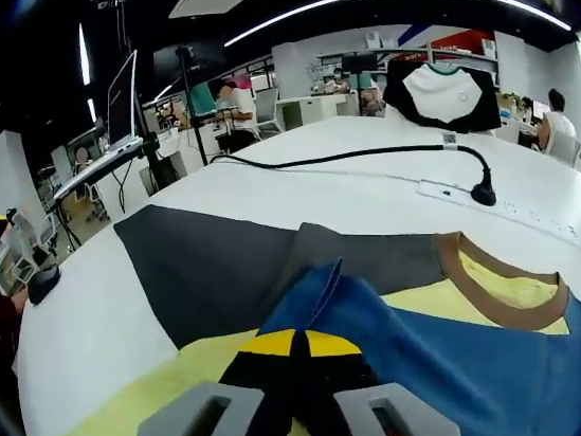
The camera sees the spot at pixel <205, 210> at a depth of 28.7 cm.
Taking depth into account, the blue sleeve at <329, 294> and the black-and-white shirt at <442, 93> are 88.0 cm apart.
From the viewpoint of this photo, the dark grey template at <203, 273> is 17.9 cm away.
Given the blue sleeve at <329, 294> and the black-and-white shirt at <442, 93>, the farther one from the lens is the black-and-white shirt.
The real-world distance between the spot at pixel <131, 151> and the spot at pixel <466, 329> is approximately 64.6 cm.
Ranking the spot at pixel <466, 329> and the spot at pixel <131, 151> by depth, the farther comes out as the spot at pixel <131, 151>.
